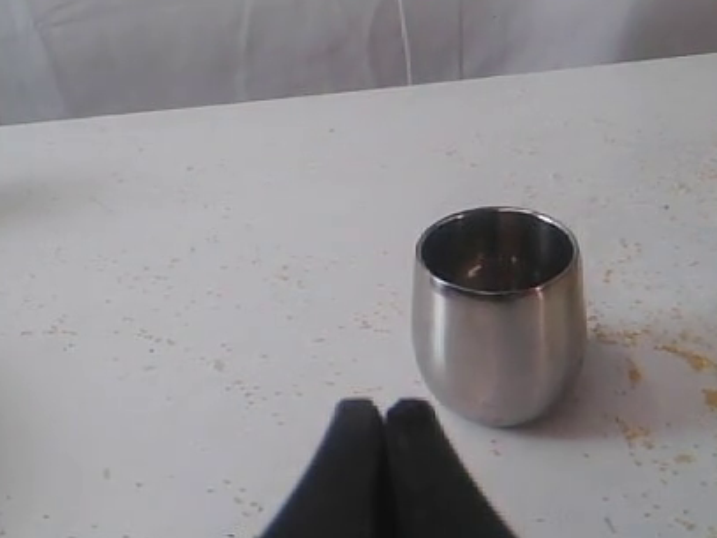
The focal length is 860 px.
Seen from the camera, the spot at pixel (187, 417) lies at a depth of 39.4cm.
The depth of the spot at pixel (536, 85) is 69.9cm.
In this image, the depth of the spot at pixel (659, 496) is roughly 33.5cm.
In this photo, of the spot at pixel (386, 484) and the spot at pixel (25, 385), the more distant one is the spot at pixel (25, 385).
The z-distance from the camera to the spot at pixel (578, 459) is 35.3cm.
